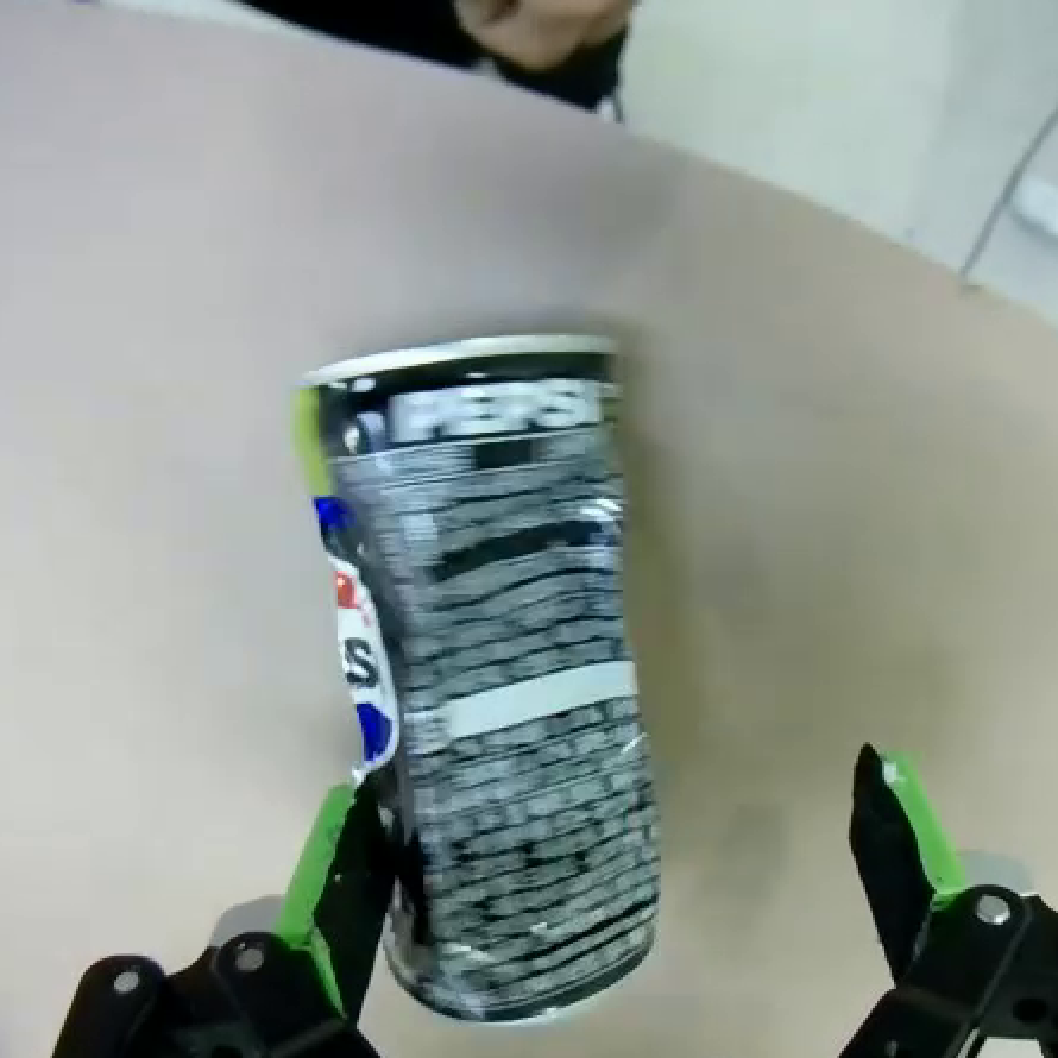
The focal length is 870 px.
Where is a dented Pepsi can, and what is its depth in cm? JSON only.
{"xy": [471, 498], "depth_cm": 12.2}
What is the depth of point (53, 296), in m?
0.154
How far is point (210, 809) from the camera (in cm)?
18.2
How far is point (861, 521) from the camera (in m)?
0.158
